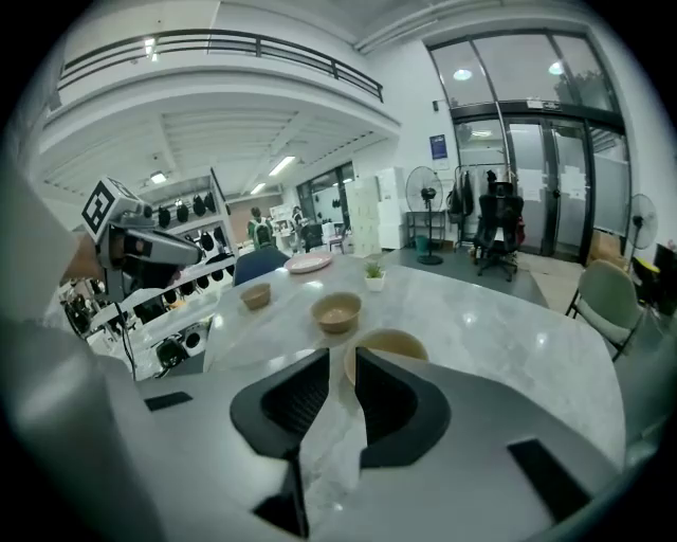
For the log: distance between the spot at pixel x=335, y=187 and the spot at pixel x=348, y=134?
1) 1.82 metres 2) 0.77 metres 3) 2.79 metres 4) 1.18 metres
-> 1)
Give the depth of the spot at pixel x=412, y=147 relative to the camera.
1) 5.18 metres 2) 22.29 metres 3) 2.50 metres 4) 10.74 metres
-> 3)
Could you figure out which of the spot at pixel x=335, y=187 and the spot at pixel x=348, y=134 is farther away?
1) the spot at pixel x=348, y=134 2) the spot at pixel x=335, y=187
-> 2)
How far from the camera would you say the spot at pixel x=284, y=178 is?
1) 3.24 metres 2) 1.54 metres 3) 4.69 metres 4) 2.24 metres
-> 3)
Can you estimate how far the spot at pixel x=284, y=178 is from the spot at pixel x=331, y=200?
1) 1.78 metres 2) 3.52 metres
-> 1)
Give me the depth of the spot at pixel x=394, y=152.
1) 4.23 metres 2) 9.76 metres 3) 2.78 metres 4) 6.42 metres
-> 3)
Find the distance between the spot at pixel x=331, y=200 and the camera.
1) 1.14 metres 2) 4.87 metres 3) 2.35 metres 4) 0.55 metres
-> 2)
